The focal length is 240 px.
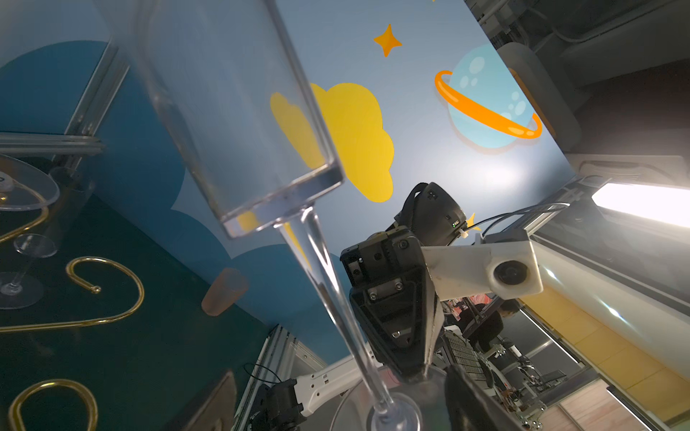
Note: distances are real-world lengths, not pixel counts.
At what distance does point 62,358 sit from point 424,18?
911 millimetres

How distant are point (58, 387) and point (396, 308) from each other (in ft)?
1.73

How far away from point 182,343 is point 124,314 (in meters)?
0.13

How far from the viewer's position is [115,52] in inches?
20.54

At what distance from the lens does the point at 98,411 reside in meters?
0.37

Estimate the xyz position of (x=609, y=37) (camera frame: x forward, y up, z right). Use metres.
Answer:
(1.769, 1.352, 1.955)

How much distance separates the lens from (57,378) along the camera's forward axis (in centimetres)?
37.0

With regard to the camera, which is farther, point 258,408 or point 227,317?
point 227,317

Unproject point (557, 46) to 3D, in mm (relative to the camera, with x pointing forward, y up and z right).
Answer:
(2117, 1540, 1897)

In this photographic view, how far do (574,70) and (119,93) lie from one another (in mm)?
3214

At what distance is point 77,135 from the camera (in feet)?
1.92

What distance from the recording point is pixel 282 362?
0.71 meters

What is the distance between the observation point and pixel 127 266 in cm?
56.3

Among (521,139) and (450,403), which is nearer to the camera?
(450,403)

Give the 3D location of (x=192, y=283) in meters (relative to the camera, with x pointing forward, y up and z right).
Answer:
(0.665, -0.125, -0.407)

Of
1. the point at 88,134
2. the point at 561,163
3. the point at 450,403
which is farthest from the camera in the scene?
the point at 561,163

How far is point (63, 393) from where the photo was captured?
1.194 feet

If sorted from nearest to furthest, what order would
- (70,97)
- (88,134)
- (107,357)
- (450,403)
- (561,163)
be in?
1. (450,403)
2. (107,357)
3. (70,97)
4. (88,134)
5. (561,163)

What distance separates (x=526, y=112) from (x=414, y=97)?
0.952ft

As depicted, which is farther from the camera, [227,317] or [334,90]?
[227,317]

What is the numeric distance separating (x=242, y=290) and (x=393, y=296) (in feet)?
1.75

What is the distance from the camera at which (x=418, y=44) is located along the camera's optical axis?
55.4cm

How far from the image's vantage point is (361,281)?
218mm
